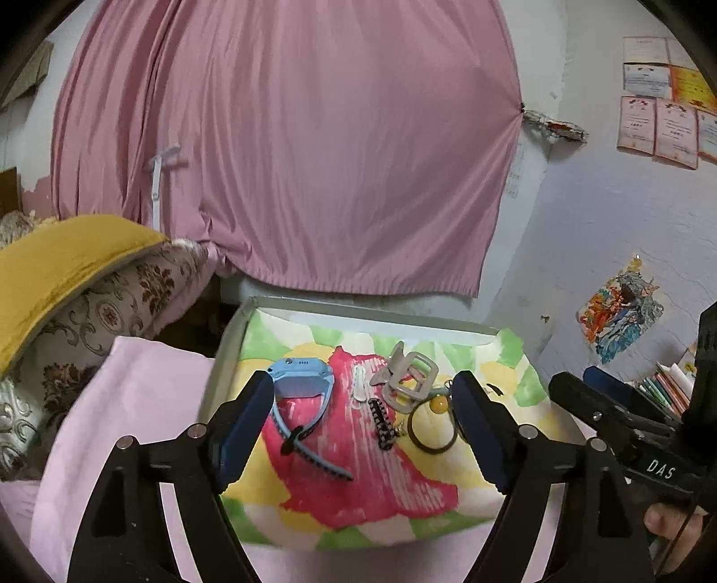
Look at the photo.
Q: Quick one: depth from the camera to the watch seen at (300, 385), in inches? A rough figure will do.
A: 8 inches
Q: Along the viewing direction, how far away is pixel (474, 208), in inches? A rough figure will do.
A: 43 inches
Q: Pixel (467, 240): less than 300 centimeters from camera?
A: Yes
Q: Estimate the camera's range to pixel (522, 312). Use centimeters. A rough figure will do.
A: 119 centimeters
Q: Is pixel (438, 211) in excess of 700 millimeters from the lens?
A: Yes
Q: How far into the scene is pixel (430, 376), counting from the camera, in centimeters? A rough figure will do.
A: 25 centimeters
